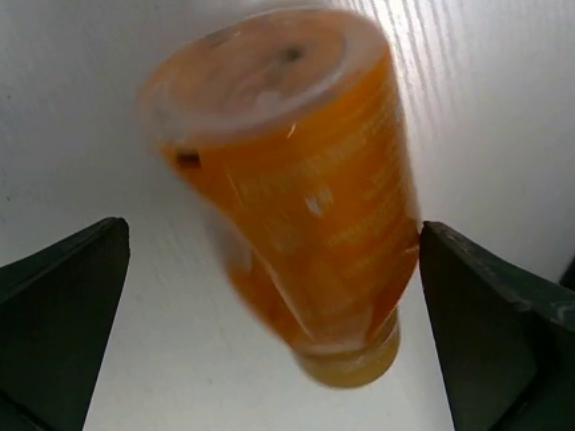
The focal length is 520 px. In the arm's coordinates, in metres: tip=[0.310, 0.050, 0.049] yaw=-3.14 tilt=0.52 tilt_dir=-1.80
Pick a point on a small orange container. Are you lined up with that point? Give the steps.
Small orange container: pixel (274, 112)
Going straight down, the gripper lands at: (270, 232)
Offset right in the picture ≈ -0.001 m
Offset up in the picture ≈ 0.041 m
Picture right, in the arm's axes = (cos(yaw), sin(yaw)) = (cos(-3.14), sin(-3.14)) = (-1.000, -0.002)
Picture up, in the arm's axes = (-sin(yaw), cos(yaw)) = (0.002, -1.000)
Move = offset right × picture right + offset up × picture up = -0.001 × (-1.000, -0.002) + 0.041 × (0.002, -1.000) = (0.001, -0.041) m
New position = tip + move = (0.310, 0.050) + (0.001, -0.041) = (0.311, 0.009) m
Length of the move = √(0.001² + (-0.041)²) = 0.041 m
Lined up (within 0.02 m)? 0.041 ≥ 0.02, so no
